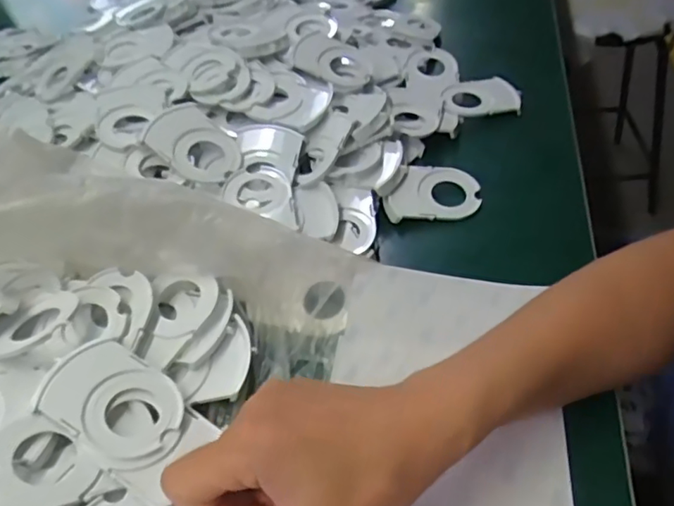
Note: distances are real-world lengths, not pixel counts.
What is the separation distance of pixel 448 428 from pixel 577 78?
4.230 ft

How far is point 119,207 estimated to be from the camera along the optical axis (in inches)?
13.64

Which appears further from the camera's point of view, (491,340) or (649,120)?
(649,120)

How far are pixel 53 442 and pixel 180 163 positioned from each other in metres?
0.216

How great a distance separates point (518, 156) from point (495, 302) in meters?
0.169

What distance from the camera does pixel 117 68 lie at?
1.775 ft

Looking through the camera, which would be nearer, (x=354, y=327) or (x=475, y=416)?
(x=475, y=416)

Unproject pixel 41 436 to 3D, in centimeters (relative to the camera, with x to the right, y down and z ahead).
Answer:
(-15.8, 9.8, 31.4)

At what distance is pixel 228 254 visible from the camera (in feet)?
1.241

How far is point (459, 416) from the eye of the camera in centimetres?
25.4

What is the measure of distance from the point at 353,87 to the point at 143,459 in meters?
0.351

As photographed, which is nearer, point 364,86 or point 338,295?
point 338,295

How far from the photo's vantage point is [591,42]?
1229mm

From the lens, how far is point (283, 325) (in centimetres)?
39.6

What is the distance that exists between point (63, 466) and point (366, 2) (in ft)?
2.029

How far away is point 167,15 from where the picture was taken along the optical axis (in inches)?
23.33

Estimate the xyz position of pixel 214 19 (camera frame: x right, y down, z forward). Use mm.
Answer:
(-128, -245, 604)

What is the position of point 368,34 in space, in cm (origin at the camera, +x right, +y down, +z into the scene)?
(3.5, -23.6, 60.9)

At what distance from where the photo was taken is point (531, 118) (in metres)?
0.529

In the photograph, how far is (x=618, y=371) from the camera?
0.995ft

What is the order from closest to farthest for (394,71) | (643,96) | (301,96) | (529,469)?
(529,469) → (301,96) → (394,71) → (643,96)

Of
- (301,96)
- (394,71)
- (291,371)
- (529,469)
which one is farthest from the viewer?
(394,71)

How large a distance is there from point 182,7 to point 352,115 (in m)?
0.253
